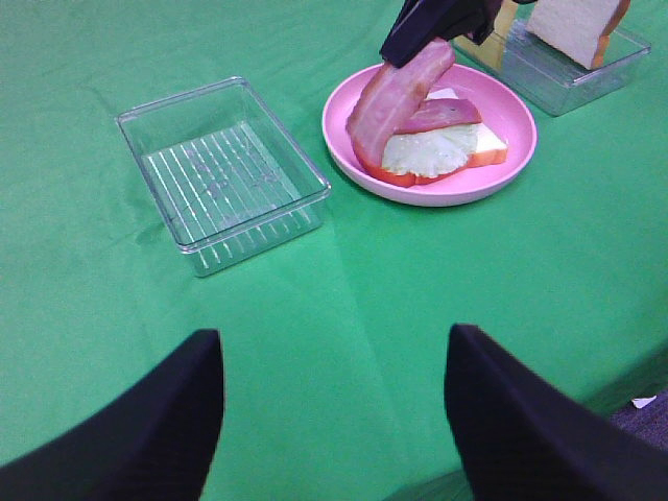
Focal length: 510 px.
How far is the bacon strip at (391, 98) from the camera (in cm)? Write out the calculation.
Physical size ≈ 12.0 cm
Endpoints: (354, 152), (434, 39)
Apparent size = √((434 - 354)² + (152 - 39)²) = 138 px
Depth = focal length · physical size / apparent size = 510 · 12.0 / 138 = 44.3 cm
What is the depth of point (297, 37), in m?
0.676
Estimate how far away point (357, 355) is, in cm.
38.5
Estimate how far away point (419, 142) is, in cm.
49.7
